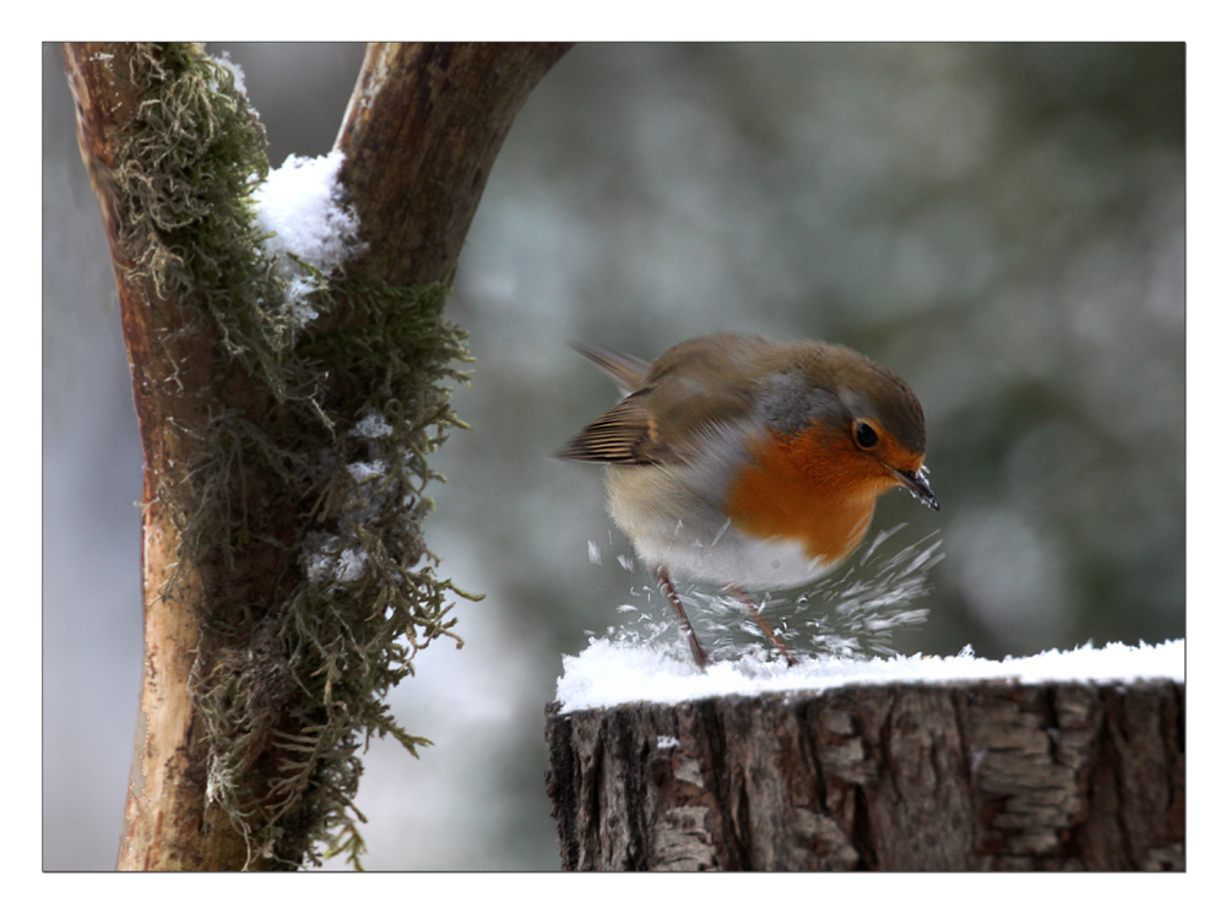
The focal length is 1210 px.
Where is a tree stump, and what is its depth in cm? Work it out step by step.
Pixel: (879, 777)
Opposite edges: (551, 787), (1183, 772)
Size in pixels = sqrt((1183 - 551)^2 + (787 - 772)^2) = 632 px
Real size: about 18.5 cm
Depth = focal length * real size / size in pixels = 1210 * 18.5 / 632 = 35.4 cm
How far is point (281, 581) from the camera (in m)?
0.44
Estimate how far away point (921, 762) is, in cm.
35.0
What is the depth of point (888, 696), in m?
0.35
